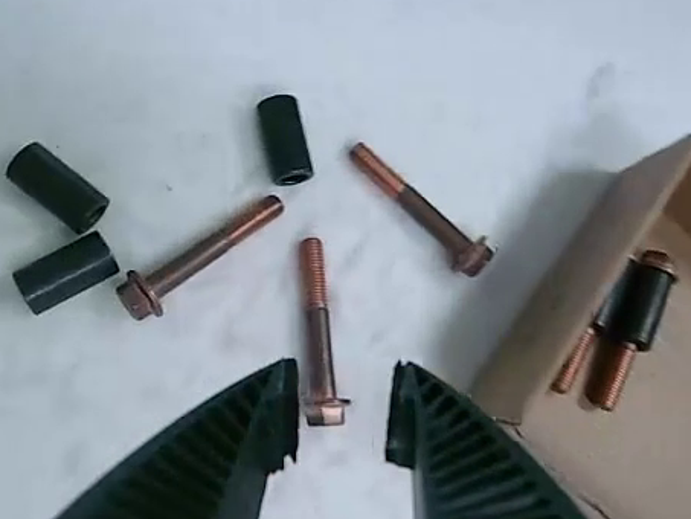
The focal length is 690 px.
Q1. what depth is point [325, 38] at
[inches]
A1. 12.0 in

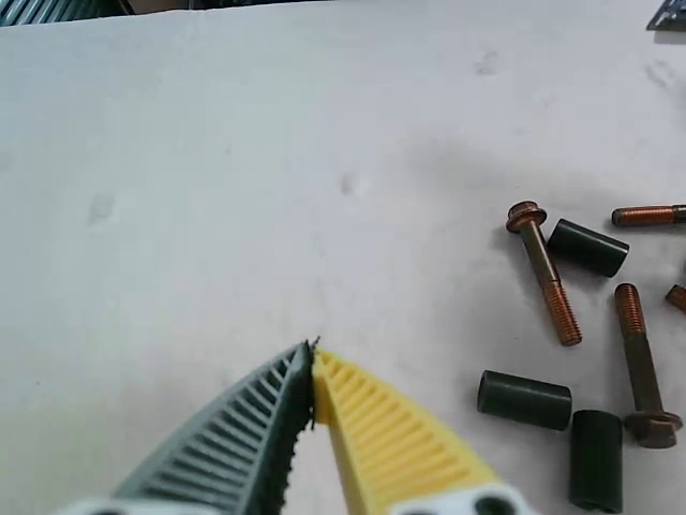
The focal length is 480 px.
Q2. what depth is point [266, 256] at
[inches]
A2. 10.1 in

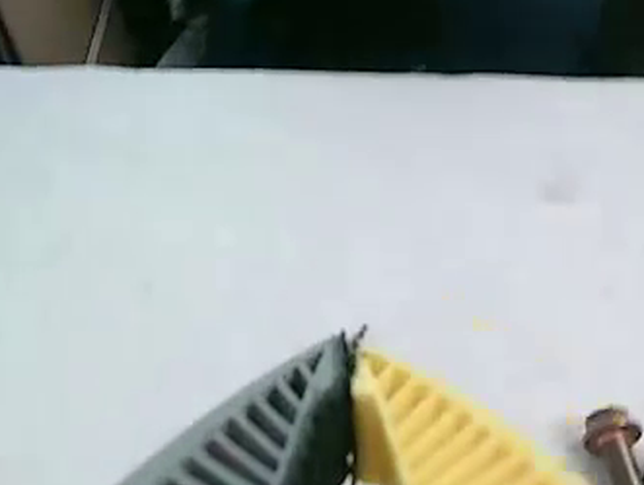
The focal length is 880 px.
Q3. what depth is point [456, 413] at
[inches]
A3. 4.3 in

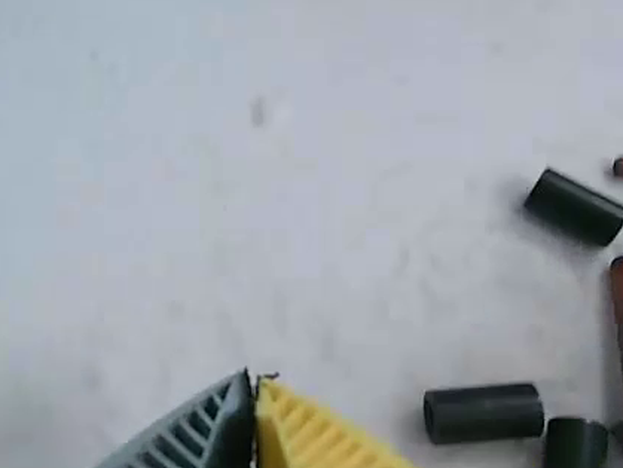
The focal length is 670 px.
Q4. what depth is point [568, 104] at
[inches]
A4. 11.5 in

